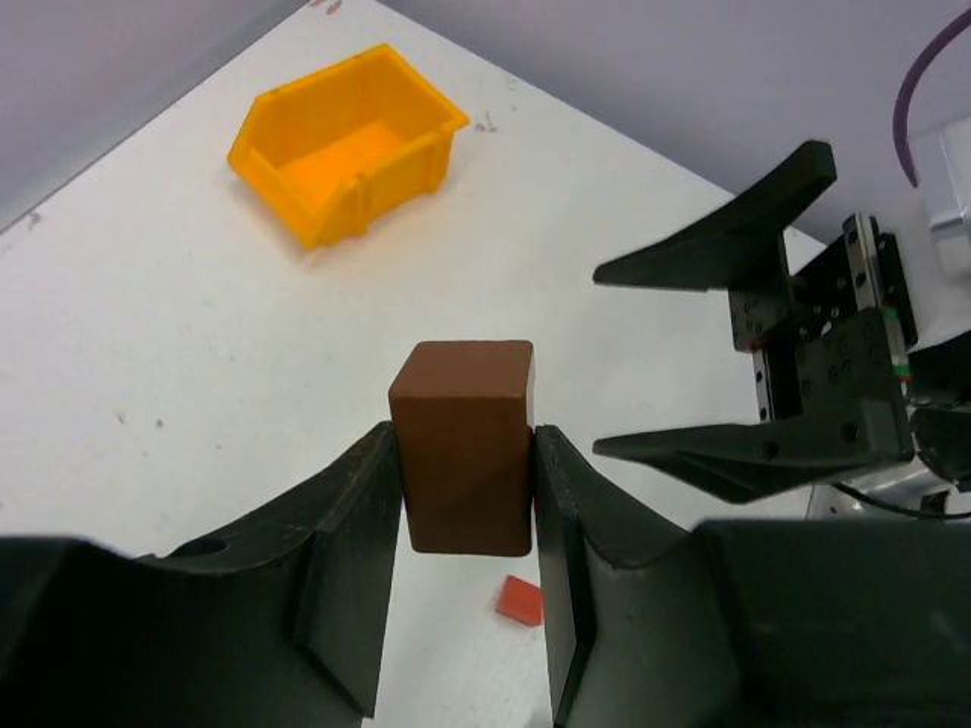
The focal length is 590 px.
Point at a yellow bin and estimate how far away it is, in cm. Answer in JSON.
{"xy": [339, 144], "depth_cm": 59.4}
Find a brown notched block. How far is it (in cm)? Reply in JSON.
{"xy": [460, 395], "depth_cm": 12.7}
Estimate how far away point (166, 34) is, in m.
0.578
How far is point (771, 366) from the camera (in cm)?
30.3
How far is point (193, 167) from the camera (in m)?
0.544
